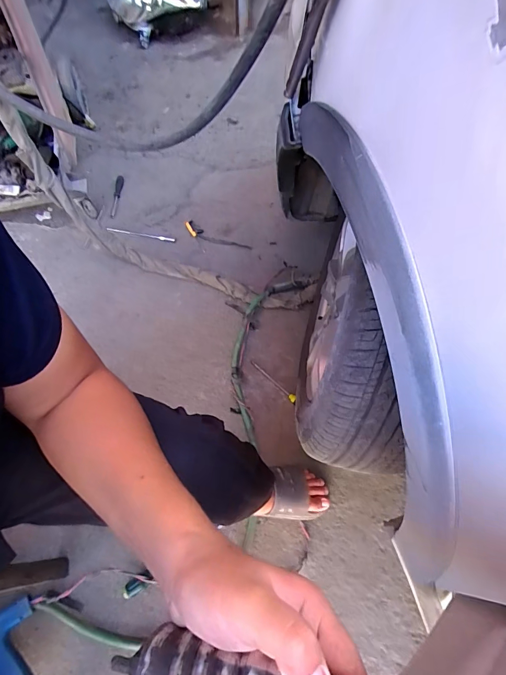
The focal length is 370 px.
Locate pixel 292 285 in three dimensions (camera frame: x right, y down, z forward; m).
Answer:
(0.115, -0.150, 1.064)

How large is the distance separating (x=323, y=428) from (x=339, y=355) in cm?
12.7

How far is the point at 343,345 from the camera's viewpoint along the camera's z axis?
482 millimetres

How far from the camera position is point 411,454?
37.9 cm

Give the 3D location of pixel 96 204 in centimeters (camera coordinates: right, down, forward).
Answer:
(-52.1, -44.1, 121.8)

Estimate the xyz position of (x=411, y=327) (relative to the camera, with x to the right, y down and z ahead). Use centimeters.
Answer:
(14.3, -0.9, 32.9)

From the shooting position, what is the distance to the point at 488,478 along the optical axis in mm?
297

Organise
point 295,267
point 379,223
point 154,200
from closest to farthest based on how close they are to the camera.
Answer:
point 379,223, point 295,267, point 154,200

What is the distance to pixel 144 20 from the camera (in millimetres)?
1513

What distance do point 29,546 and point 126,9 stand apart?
2021 mm

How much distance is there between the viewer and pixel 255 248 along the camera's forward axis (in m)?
1.150

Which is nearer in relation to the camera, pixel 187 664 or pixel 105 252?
pixel 187 664

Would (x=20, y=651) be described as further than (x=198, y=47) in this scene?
No

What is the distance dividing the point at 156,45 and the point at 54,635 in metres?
2.043

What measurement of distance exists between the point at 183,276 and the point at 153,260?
0.109 meters

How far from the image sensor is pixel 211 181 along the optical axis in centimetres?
127.0

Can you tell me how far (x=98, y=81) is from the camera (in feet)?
4.932

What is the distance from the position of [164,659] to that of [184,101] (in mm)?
1694

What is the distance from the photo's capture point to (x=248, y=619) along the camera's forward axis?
18.4cm

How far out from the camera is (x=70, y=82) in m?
1.311

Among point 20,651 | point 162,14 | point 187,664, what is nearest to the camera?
point 187,664

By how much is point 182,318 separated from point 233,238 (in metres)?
0.317
